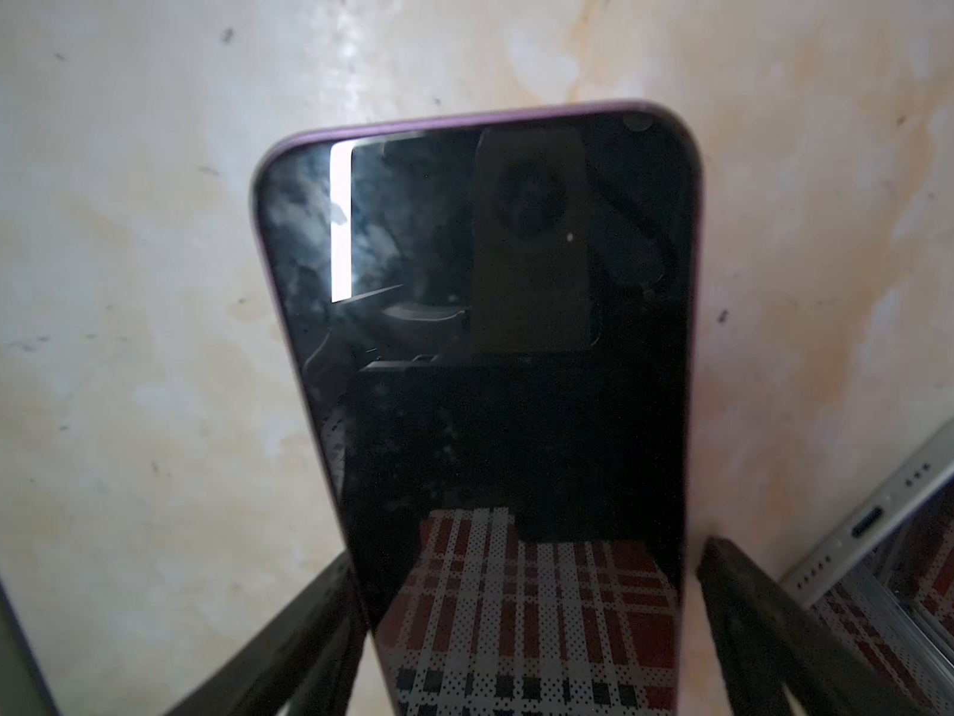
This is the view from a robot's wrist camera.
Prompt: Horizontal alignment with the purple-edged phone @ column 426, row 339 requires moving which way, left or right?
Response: Left.

